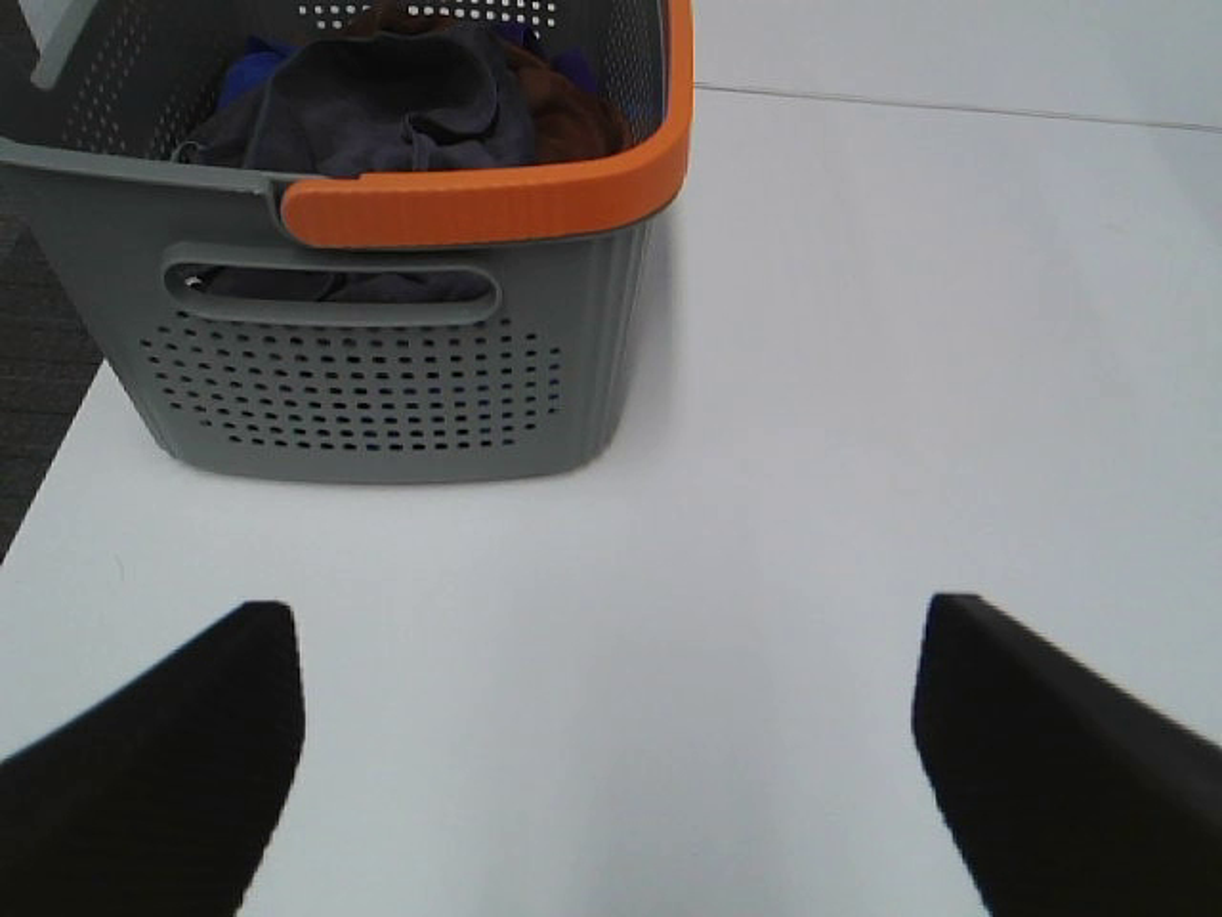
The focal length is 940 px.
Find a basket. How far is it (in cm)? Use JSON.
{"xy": [489, 386], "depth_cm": 40.0}
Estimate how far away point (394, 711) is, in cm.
39.1
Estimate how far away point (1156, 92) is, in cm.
73.8
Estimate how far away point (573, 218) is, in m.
0.32
